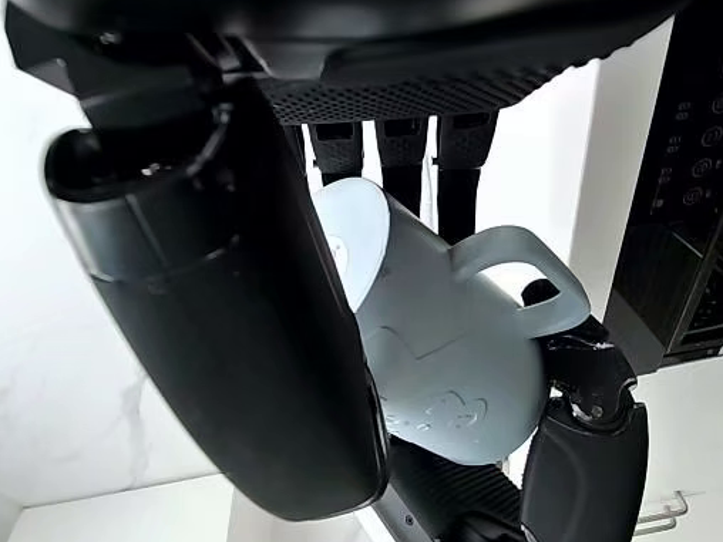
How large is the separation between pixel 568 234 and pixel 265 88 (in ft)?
1.01

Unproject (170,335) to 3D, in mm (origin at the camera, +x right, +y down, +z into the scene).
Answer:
(-27, 9, 60)

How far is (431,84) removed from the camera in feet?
0.24

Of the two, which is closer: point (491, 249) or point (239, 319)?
point (239, 319)

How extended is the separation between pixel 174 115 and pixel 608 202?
0.32 metres

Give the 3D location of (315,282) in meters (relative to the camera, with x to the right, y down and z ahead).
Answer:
(-0.007, 0.002, 0.066)

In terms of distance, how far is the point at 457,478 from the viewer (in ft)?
0.62

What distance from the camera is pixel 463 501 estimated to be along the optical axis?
184 millimetres

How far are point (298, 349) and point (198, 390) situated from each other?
0.02 m

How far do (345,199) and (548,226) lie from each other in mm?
255

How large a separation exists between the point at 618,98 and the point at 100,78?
289mm

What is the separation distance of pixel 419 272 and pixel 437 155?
0.04 metres

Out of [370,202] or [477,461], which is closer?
[370,202]

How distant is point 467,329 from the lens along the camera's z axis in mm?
158

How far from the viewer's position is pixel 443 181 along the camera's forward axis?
0.493 ft

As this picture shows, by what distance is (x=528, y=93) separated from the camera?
0.267 feet

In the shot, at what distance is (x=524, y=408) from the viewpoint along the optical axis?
176mm

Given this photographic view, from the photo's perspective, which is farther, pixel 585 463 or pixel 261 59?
pixel 585 463

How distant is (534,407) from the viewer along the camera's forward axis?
0.18m

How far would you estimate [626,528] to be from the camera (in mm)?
157

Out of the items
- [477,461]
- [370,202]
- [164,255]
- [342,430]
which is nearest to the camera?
[164,255]

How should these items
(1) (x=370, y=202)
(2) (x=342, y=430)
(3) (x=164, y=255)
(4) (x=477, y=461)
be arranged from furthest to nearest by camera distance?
(4) (x=477, y=461) > (1) (x=370, y=202) > (2) (x=342, y=430) > (3) (x=164, y=255)

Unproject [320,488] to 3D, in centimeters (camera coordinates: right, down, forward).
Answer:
(-0.8, 4.1, 8.0)
